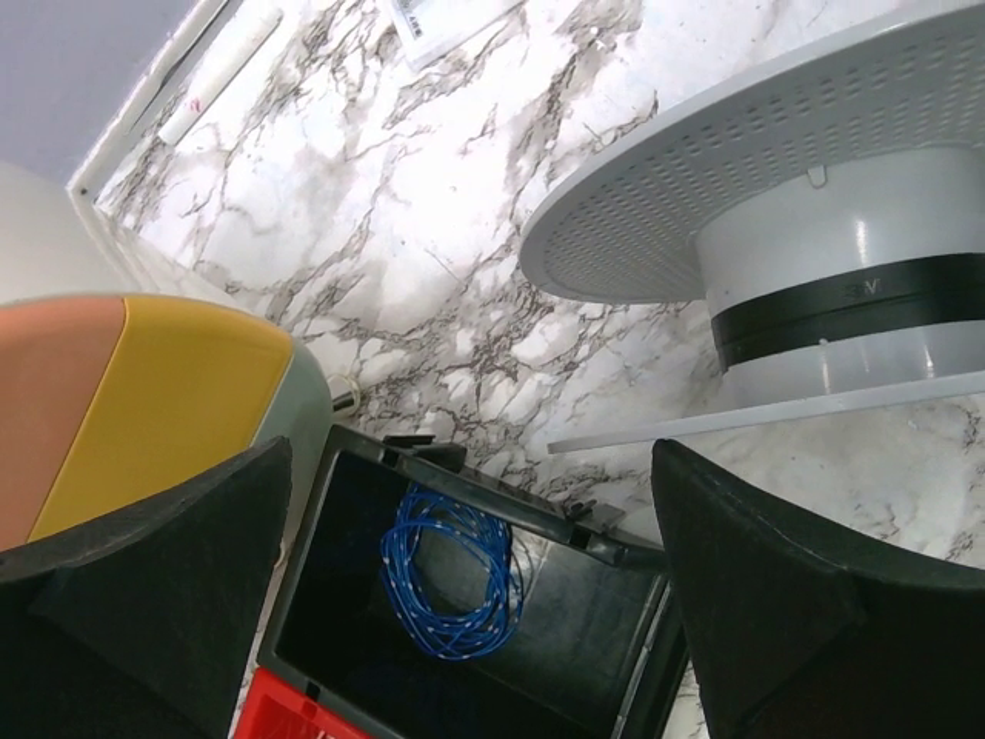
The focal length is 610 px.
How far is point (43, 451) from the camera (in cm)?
19.0
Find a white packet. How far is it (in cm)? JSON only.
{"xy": [433, 26], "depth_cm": 36.7}
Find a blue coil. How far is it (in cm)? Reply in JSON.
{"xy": [453, 638], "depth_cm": 31.2}
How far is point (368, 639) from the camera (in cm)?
31.8
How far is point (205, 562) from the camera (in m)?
0.104
